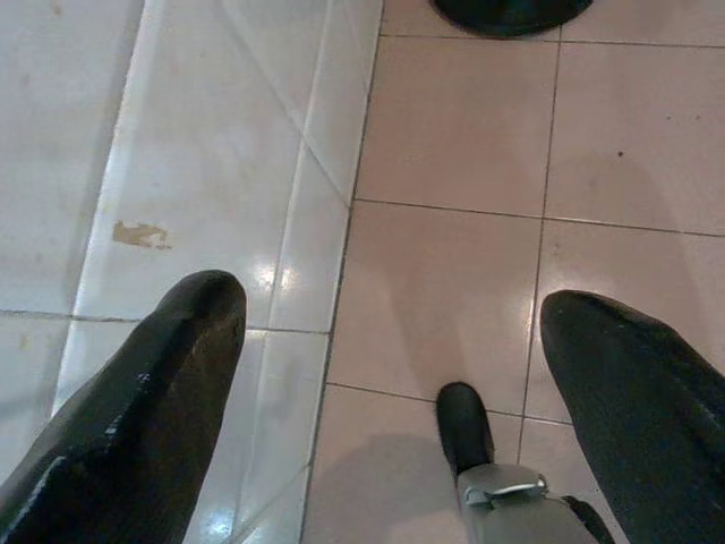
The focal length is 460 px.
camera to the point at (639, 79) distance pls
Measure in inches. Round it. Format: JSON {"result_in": 27}
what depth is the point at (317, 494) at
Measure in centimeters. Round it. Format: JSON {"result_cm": 67}
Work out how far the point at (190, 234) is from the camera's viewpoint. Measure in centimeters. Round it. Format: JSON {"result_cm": 31}
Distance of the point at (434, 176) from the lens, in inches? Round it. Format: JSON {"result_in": 28}
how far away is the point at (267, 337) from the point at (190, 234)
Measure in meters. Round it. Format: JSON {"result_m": 0.19}
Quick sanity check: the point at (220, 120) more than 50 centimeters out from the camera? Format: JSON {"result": false}
